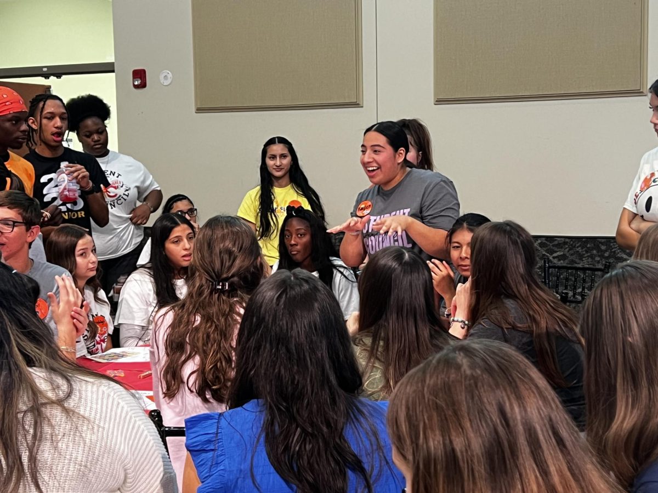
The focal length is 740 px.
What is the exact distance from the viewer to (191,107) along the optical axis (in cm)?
593

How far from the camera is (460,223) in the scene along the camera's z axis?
324cm

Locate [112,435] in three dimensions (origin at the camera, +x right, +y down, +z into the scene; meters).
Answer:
(-0.35, 0.30, 1.19)

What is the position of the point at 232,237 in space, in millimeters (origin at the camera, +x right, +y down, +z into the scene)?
(-292, -27, 2238)

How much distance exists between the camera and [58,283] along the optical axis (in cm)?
232

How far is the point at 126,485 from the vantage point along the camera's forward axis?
126 cm

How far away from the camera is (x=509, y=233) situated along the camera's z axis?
239 cm

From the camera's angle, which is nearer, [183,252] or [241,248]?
[241,248]

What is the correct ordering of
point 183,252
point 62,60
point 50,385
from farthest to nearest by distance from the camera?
1. point 62,60
2. point 183,252
3. point 50,385

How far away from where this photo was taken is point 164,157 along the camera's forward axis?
19.7 ft

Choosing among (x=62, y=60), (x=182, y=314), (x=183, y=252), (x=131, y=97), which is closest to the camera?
(x=182, y=314)

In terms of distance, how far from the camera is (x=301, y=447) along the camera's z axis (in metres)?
1.34

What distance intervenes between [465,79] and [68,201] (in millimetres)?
2837

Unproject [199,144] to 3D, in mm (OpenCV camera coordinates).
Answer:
(-1041, -817, 5922)

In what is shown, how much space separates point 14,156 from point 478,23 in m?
3.20

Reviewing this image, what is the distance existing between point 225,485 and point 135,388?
1506mm

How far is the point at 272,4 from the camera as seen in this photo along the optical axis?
18.6ft

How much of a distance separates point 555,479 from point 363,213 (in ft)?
8.98

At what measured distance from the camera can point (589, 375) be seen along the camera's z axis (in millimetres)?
1426

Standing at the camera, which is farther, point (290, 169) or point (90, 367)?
point (290, 169)

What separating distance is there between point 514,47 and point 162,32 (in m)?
2.79

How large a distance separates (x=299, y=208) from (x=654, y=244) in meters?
2.20
